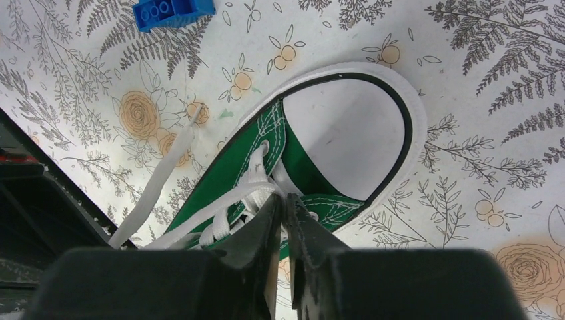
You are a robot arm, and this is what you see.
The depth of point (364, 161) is six inches.
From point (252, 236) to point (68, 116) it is ten inches.
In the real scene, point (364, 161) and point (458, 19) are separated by four inches, point to point.
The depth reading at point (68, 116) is ten inches.
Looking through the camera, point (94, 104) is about ten inches away.
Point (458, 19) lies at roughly six inches from the camera.
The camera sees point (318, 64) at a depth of seven inches.
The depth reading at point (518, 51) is six inches.
